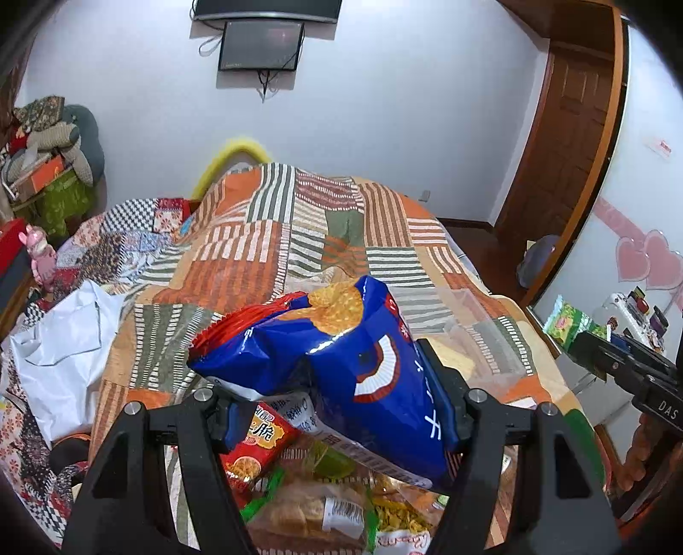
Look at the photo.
Question: Compare the depth of the point at (340, 162) and the blue chip bag at (341, 363); which is closer to the camera?
Answer: The blue chip bag at (341, 363)

Question: The point at (495, 176) nearer to the lens than the point at (298, 369)? Return a boolean.
Answer: False

Question: Compute the depth of the point at (167, 324) in camera coordinates.
Answer: Approx. 28.7 centimetres

Question: Say how far the point at (298, 369) is from the point at (495, 176).
Answer: Approx. 241.9 centimetres

Question: The point at (376, 50) closer than the point at (288, 458)? Return a boolean.
Answer: False

Question: Estimate the distance from the camera to the point at (437, 213).
Answer: Approx. 199.7 centimetres

Question: Please estimate how far the point at (437, 213) lies from the blue chip bag at (341, 363).
Answer: Approx. 214.7 centimetres

Question: distance between the point at (167, 324) and the point at (340, 162)?
Answer: Approx. 144.5 centimetres

